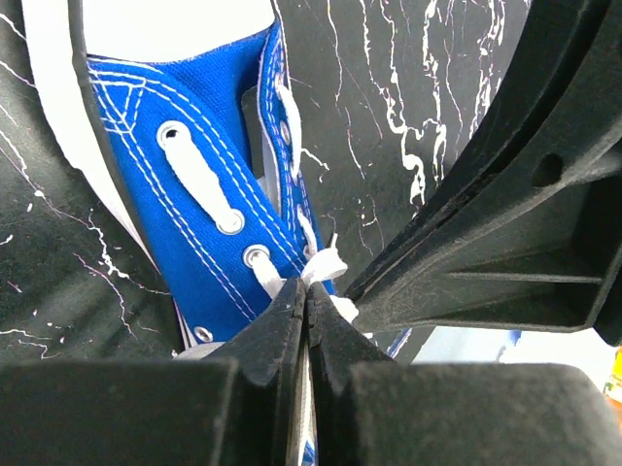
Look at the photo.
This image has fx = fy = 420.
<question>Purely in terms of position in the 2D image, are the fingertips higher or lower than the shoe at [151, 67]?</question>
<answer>lower</answer>
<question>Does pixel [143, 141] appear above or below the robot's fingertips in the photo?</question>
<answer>above</answer>
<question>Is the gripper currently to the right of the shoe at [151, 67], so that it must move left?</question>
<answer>yes</answer>
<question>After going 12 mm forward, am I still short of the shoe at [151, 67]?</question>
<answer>yes</answer>
